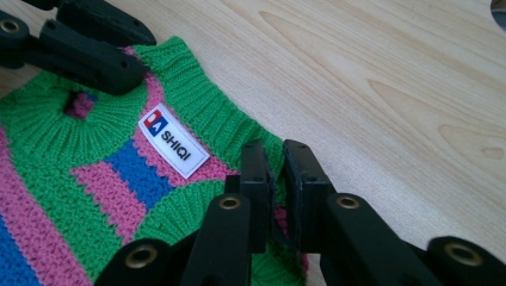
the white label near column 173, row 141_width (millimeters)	13
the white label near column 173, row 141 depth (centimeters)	9.9
